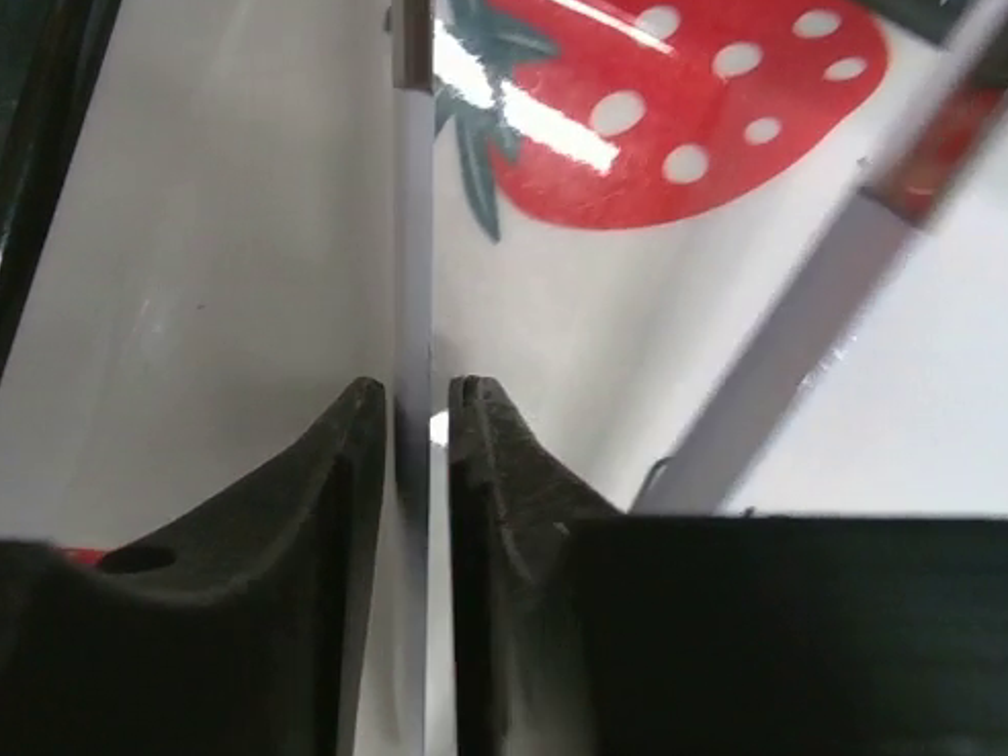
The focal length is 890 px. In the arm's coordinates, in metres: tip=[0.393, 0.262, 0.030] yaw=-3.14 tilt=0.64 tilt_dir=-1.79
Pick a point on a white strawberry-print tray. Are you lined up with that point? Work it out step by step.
White strawberry-print tray: at (677, 89)
Where the gripper would land, going straight down: (405, 371)
Error right in the image ~ 0.048 m
Error up in the image ~ 0.050 m
Image right, in the arm's axes = (cos(yaw), sin(yaw)) = (cos(-3.14), sin(-3.14)) = (-1.000, -0.002)
Image up, in the arm's axes = (-sin(yaw), cos(yaw)) = (0.002, -1.000)
Move = error right * image right + error up * image up = 0.048 * (-1.000, -0.002) + 0.050 * (0.002, -1.000) = (-0.048, -0.050) m
Goal = tip + move = (0.393, 0.262) + (-0.048, -0.050) = (0.345, 0.212) m
Distance to move = sqrt((-0.048)**2 + (-0.050)**2) = 0.069 m
Lined up (within 0.02 m)? 0.069 >= 0.02, so no
